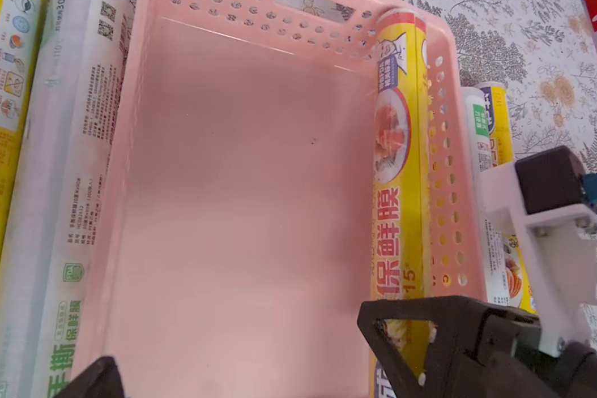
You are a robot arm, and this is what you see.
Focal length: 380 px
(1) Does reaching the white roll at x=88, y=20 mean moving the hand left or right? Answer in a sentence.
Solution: Aligning the TCP with the white roll at x=88, y=20 requires a shift to the left.
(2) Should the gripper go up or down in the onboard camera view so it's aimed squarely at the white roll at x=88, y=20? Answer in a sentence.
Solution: The gripper, to aim squarely at the white roll at x=88, y=20, must move in the image up.
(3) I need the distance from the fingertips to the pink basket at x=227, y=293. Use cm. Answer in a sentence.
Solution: Measured at the fingertips, my distance to the pink basket is 19.2 centimetres.
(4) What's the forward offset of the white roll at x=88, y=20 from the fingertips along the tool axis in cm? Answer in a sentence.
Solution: Looking down the gripper's axis, the fingertips are behind the white roll at x=88, y=20 by 18.8 centimetres.
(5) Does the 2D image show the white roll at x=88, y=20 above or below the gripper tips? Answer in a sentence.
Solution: The white roll at x=88, y=20 appears above the gripper tips in the 2D image.
